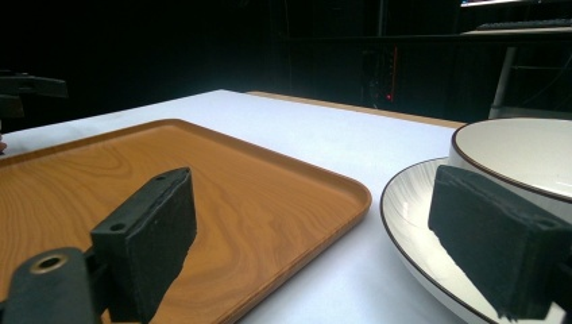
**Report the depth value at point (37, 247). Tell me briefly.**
Point (37, 247) sits 20.8cm from the camera.

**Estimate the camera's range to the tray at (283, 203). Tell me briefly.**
The camera is separated from the tray at (283, 203) by 24.4cm.

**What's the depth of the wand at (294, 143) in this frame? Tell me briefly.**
I'd need a view that shows the wand, and this one doesn't.

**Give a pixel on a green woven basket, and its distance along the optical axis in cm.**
This photo doesn't show any green woven basket.

